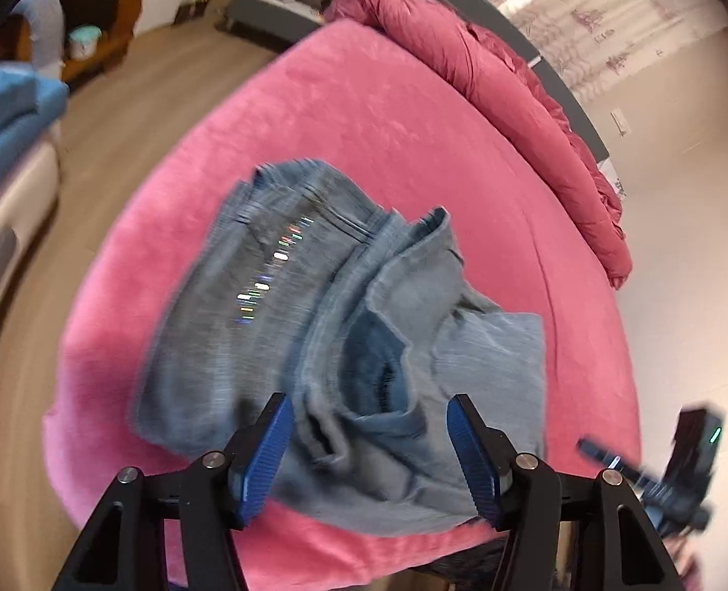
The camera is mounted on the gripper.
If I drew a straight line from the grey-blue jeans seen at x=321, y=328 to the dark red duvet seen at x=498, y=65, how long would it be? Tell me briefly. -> That's roughly 101.9 cm.
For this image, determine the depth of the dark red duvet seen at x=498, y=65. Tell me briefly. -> 70.9 cm or so.
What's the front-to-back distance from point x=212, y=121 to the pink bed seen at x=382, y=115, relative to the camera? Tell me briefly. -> Approximately 16.0 cm.
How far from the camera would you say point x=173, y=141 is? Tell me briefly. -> It's 70.4 cm away.
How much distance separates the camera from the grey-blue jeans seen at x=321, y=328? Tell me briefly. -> Approximately 18.2 cm.
